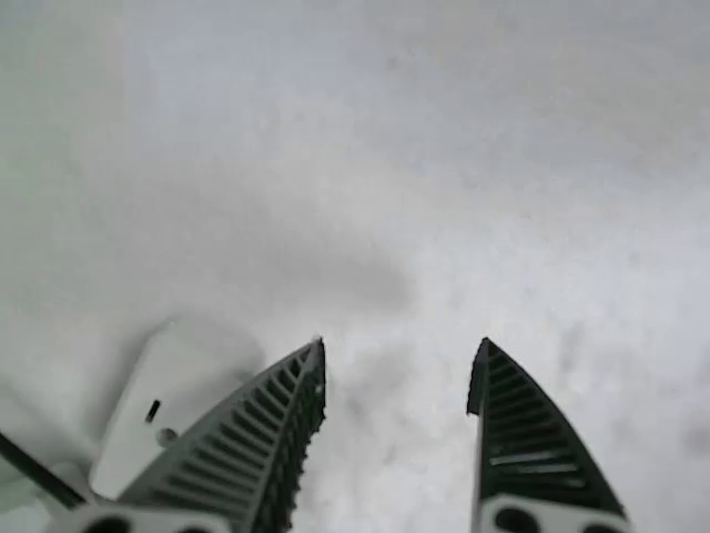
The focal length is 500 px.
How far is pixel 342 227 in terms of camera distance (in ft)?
0.428

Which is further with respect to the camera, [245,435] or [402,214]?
[402,214]

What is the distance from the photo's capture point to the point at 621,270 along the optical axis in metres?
0.133

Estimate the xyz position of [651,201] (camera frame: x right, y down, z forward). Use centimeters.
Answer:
(7.7, -1.5, 12.8)

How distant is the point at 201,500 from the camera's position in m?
0.076

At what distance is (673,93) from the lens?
122 millimetres

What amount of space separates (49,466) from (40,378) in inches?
1.06

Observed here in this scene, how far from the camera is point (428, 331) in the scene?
13.8 centimetres

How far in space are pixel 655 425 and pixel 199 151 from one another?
14.6cm

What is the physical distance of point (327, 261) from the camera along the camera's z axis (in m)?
0.132

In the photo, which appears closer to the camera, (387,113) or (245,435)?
(245,435)

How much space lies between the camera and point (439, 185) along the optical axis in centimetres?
12.7

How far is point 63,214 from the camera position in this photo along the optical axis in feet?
0.417

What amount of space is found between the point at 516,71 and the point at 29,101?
116 millimetres

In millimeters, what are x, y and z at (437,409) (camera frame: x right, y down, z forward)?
(26, 42, 143)
